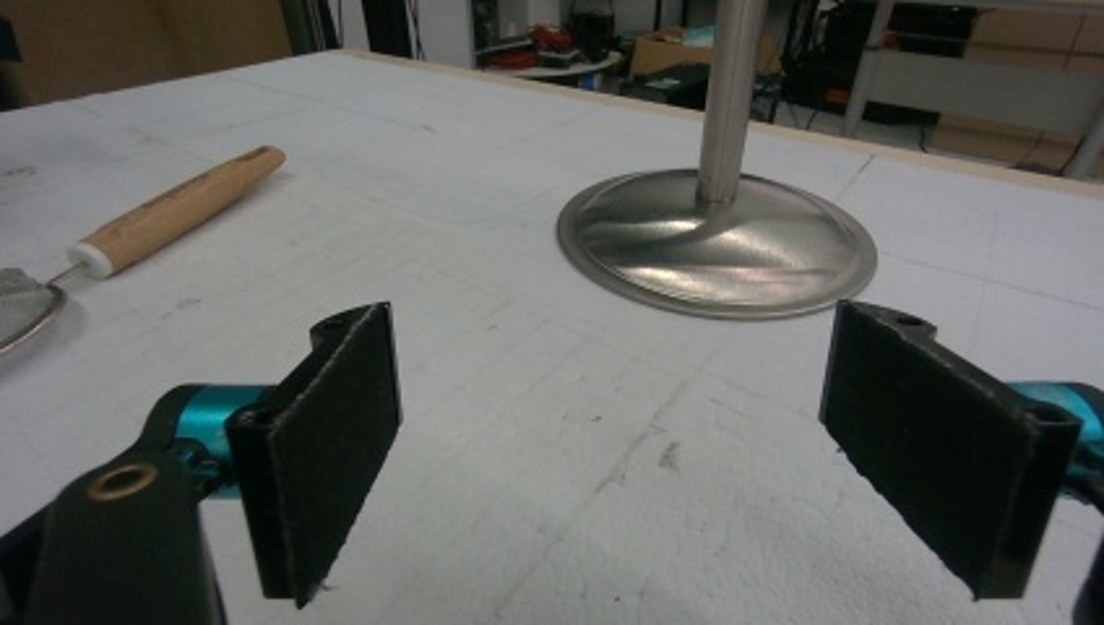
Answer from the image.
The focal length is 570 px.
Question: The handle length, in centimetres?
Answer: 12.0

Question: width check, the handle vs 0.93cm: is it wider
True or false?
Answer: True.

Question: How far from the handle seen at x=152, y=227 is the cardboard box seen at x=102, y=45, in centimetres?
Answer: 169.9

